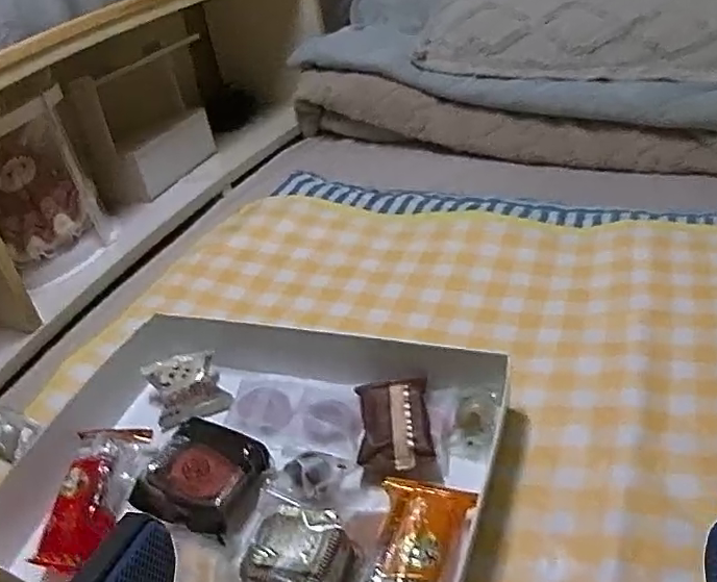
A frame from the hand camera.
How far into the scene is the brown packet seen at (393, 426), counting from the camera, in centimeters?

approximately 43.4 cm

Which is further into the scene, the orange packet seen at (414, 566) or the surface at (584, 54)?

the surface at (584, 54)

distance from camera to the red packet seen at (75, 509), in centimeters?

approximately 38.8 cm

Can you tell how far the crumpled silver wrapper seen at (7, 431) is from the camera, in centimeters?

approximately 47.5 cm

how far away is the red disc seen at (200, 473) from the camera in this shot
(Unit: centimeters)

approximately 40.4 cm

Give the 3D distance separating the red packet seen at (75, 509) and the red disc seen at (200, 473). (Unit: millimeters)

approximately 94 mm

